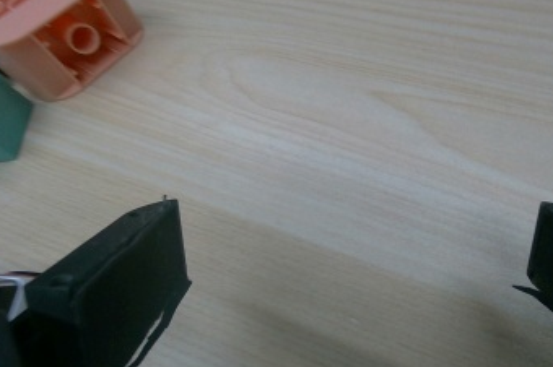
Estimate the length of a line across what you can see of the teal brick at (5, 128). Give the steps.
Actual span: about 3.7 cm
Edge pixels: (5, 77), (5, 161)
Span in the image = 161 - 77 = 84 px
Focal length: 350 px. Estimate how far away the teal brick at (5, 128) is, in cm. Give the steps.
Depth = focal length * actual span / span in the image = 350 * 3.7 / 84 = 15.4 cm
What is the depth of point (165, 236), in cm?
7.3
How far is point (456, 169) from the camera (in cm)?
12.9
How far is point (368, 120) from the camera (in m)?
0.14
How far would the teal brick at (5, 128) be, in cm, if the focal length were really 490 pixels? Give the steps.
Depth = focal length * actual span / span in the image = 490 * 3.7 / 84 = 21.6 cm
